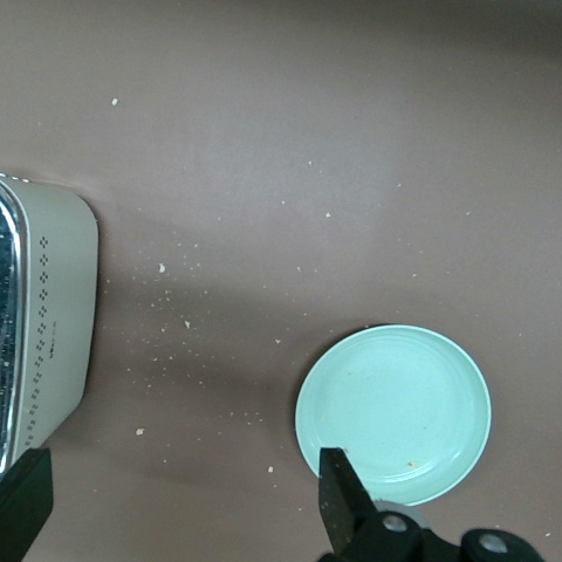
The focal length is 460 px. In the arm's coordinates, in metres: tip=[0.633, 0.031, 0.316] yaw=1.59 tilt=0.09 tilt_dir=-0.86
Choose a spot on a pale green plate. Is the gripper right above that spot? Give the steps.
Pale green plate: pixel (393, 410)
Spot straight below the gripper: (227, 300)
Error right in the picture ≈ 0.177 m
Error up in the picture ≈ -0.120 m
Picture right, in the arm's axes = (cos(yaw), sin(yaw)) = (cos(1.59), sin(1.59)) = (-0.019, 1.000)
Picture up, in the arm's axes = (-sin(yaw), cos(yaw)) = (-1.000, -0.019)
Move = error right × picture right + error up × picture up = 0.177 × (-0.019, 1.000) + (-0.120) × (-1.000, -0.019) = (0.117, 0.179) m
Goal = tip + move = (0.633, 0.031) + (0.117, 0.179) = (0.750, 0.210) m
Length of the move = √(0.117² + 0.179²) = 0.214 m
Lined up (within 0.02 m)? 0.214 ≥ 0.02, so no
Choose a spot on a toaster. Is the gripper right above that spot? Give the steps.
Toaster: pixel (47, 305)
Spot straight below the gripper: (227, 300)
Error right in the picture ≈ -0.133 m
Error up in the picture ≈ 0.023 m
Picture right, in the arm's axes = (cos(yaw), sin(yaw)) = (cos(1.59), sin(1.59)) = (-0.019, 1.000)
Picture up, in the arm's axes = (-sin(yaw), cos(yaw)) = (-1.000, -0.019)
Move = error right × picture right + error up × picture up = -0.133 × (-0.019, 1.000) + 0.023 × (-1.000, -0.019) = (-0.020, -0.133) m
Goal = tip + move = (0.633, 0.031) + (-0.020, -0.133) = (0.613, -0.102) m
Length of the move = √((-0.020)² + (-0.133)²) = 0.134 m
Lined up (within 0.02 m)? 0.134 ≥ 0.02, so no
